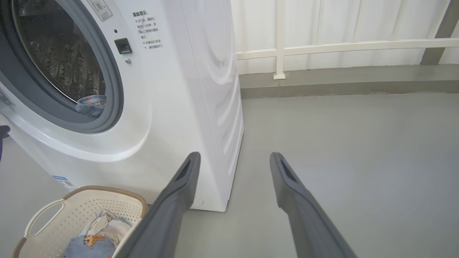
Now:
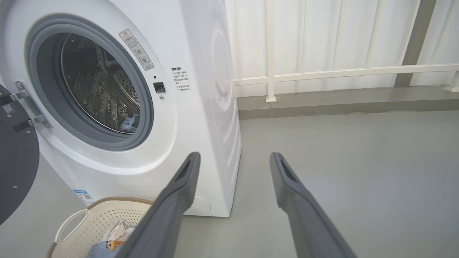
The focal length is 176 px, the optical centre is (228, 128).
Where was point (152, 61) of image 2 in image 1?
[109, 6]
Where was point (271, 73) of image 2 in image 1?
[281, 45]
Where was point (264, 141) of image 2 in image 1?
[269, 123]
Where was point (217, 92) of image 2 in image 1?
[210, 60]
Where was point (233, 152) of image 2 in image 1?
[232, 136]
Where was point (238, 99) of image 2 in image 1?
[241, 75]
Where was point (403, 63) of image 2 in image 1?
[436, 35]
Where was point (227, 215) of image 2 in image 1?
[223, 209]
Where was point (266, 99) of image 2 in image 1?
[274, 76]
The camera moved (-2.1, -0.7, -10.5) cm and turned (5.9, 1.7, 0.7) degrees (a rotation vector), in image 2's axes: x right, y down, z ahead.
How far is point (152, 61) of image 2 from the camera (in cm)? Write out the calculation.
Match in image 1: (109, 6)
Lens distortion: too large to triangulate
Depth by eye ≈ 34.7 cm
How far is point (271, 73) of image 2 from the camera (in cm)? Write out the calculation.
Match in image 1: (281, 45)
Lens distortion: small
With the camera's turn undone = (281, 45) rotated by (-5.9, -1.7, -0.7) degrees = (272, 66)
Parallax in y = 66 − 73 = -7 px, too small to triangulate
Depth by eye ≈ 105.2 cm
